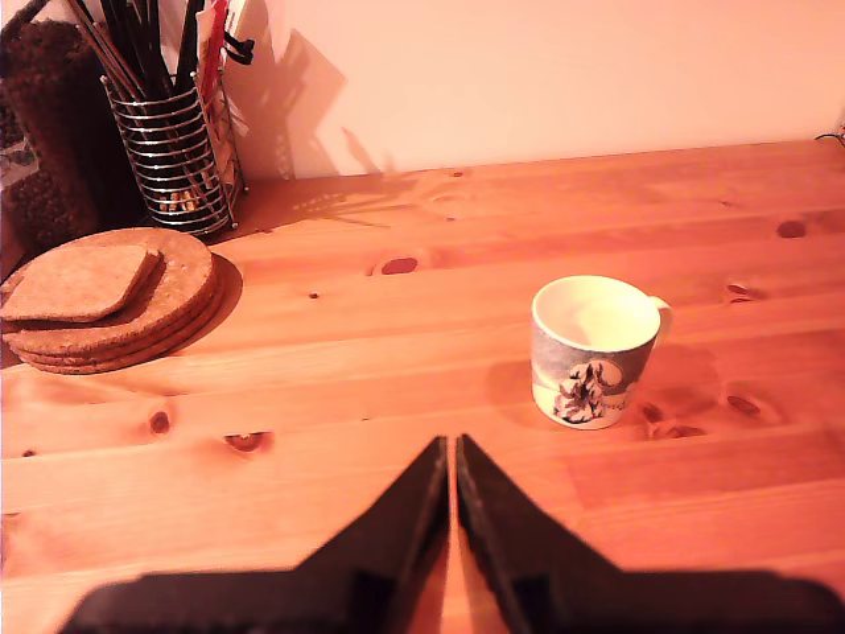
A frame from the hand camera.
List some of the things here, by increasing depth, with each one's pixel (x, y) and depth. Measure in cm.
round cork trivet: [102, 355]; 44.4 cm
square cork coaster: [78, 284]; 46.2 cm
round cork trivet: [197, 322]; 48.7 cm
round cork trivet: [184, 276]; 49.1 cm
metal wire utensil holder: [185, 163]; 55.1 cm

